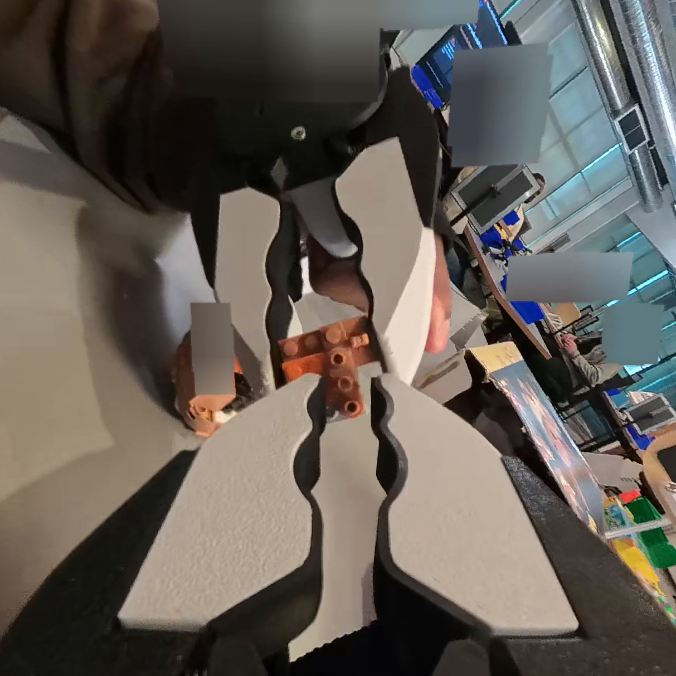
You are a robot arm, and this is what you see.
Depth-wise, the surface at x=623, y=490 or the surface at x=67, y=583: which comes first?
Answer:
The surface at x=67, y=583
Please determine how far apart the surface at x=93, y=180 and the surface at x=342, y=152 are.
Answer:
19.4 cm
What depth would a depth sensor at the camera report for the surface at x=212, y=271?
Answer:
17.6 cm
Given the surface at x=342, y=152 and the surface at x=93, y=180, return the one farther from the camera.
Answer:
The surface at x=93, y=180
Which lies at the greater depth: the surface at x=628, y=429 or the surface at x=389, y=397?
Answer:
The surface at x=628, y=429
